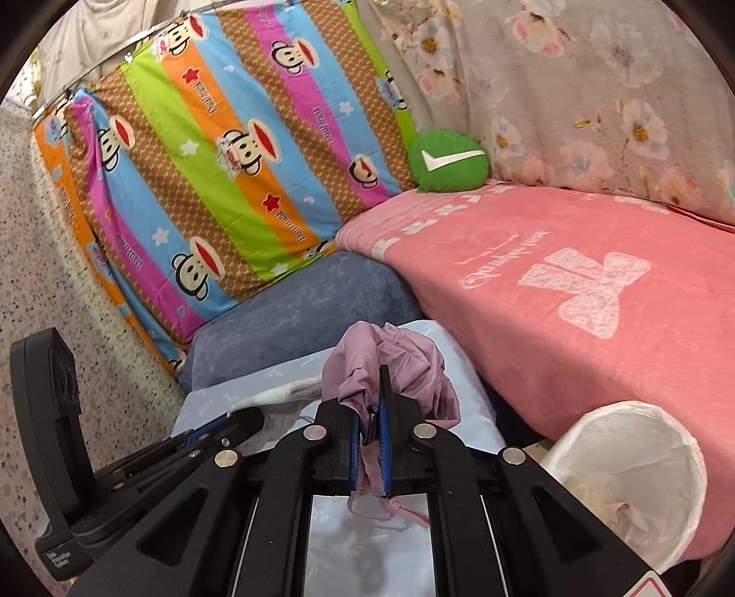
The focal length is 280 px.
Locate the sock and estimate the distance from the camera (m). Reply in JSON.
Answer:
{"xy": [285, 393], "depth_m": 0.170}

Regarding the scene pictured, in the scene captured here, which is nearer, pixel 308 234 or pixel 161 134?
pixel 161 134

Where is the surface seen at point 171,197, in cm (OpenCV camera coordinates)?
(-66.2, -37.3, 72.8)

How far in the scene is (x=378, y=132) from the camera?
1023 mm

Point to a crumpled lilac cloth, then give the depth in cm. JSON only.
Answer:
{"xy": [391, 363], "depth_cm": 12.0}

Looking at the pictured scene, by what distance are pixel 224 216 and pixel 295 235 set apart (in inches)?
11.14

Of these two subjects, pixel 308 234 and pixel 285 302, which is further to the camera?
pixel 308 234

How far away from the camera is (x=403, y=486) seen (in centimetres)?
6.4

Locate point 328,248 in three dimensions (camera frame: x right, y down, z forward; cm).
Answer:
(-17.0, -24.9, 114.5)

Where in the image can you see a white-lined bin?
(634, 464)

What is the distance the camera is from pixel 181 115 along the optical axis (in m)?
0.626

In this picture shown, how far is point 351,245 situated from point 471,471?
1028 millimetres

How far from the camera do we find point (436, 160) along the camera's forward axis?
1069 mm

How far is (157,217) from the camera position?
0.729 metres

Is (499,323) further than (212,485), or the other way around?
(499,323)

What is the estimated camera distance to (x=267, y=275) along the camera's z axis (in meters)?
1.036

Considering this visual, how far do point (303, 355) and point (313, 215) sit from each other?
0.557 metres

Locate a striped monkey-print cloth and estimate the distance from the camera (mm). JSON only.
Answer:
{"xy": [221, 156], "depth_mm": 762}

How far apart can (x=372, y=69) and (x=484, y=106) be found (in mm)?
487

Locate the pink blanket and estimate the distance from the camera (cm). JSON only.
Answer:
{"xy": [551, 285], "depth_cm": 43.7}

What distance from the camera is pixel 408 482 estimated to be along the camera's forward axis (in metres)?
0.064

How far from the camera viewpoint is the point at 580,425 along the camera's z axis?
25.2cm
